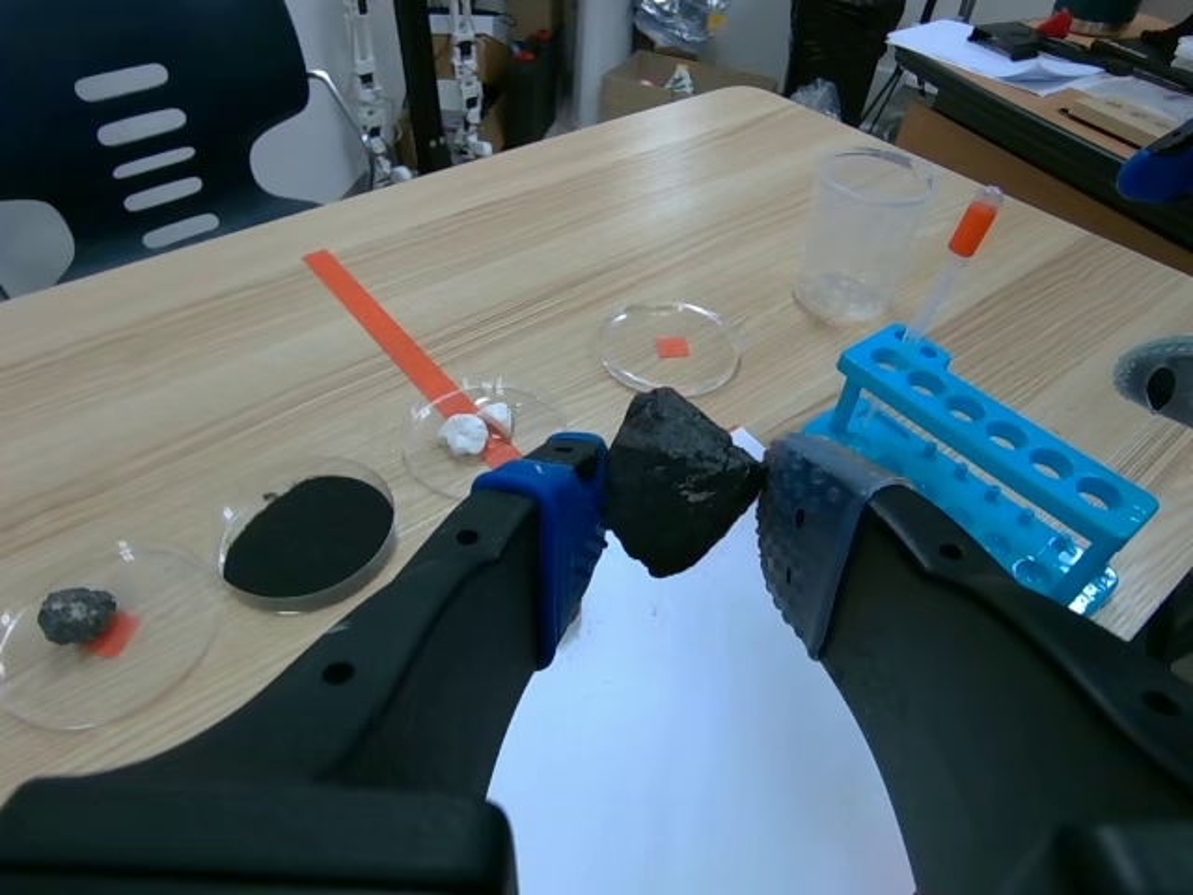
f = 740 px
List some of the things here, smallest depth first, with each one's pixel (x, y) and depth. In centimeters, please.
- white paper sheet: [681, 737]; 30.6 cm
- blue test tube rack: [1052, 515]; 31.5 cm
- clear petri dish: [174, 601]; 33.9 cm
- black powder: [310, 537]; 36.5 cm
- clear petri dish: [336, 524]; 37.1 cm
- white stone: [465, 435]; 40.5 cm
- clear petri dish: [534, 420]; 43.4 cm
- clear plastic cup: [869, 206]; 44.8 cm
- red tape strip: [394, 340]; 48.0 cm
- clear petri dish: [688, 349]; 48.6 cm
- white paper sheet: [947, 41]; 100.3 cm
- black plastic chair: [233, 71]; 101.8 cm
- cardboard box: [493, 32]; 213.6 cm
- cardboard box: [638, 84]; 225.5 cm
- cardboard box: [491, 129]; 229.8 cm

